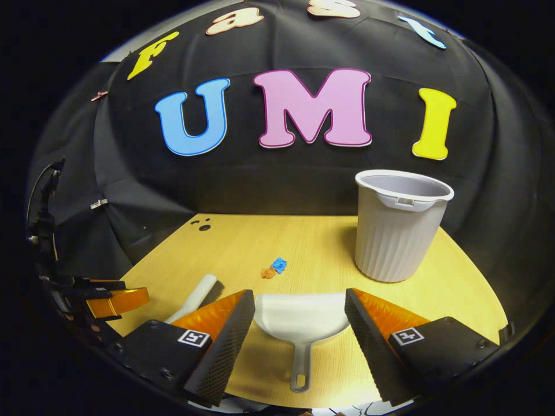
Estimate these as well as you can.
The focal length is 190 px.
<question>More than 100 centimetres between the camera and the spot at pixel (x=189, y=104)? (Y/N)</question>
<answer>N</answer>
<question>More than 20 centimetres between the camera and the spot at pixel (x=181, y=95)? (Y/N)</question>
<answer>Y</answer>
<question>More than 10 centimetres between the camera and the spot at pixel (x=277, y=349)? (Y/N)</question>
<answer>Y</answer>
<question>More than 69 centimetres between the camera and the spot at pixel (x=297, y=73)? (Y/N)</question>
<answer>N</answer>
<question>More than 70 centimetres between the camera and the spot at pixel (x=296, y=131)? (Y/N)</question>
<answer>N</answer>
